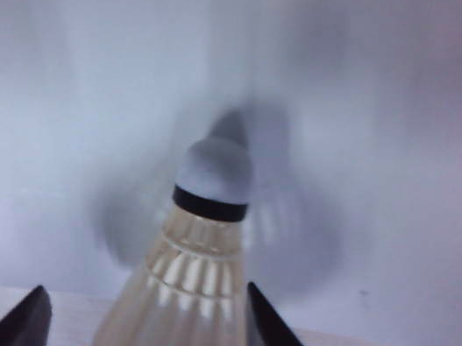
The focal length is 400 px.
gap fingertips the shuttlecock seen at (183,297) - 0.026 metres
